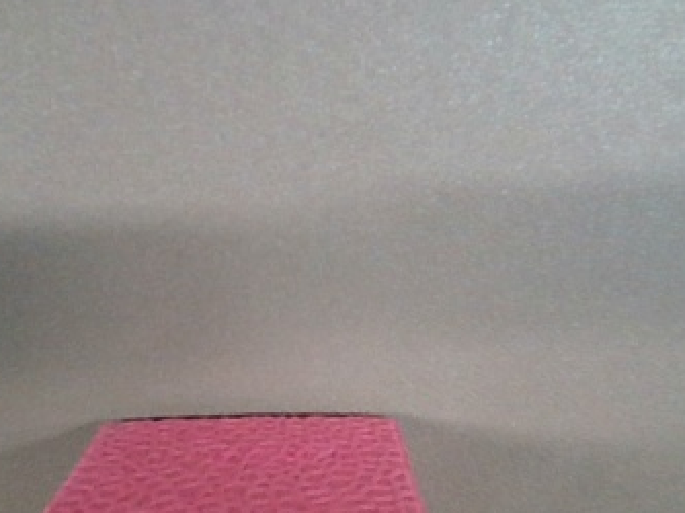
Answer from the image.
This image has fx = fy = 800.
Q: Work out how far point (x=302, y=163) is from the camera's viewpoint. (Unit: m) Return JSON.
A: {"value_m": 0.157}
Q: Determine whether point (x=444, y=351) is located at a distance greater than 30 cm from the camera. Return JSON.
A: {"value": false}
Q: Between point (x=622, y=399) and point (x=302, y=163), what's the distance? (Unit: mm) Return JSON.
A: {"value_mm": 83}
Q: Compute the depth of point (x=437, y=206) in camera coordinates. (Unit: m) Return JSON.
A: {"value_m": 0.160}
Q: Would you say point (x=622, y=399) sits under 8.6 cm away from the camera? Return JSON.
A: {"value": false}
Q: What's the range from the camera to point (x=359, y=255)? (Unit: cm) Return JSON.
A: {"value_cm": 16.1}
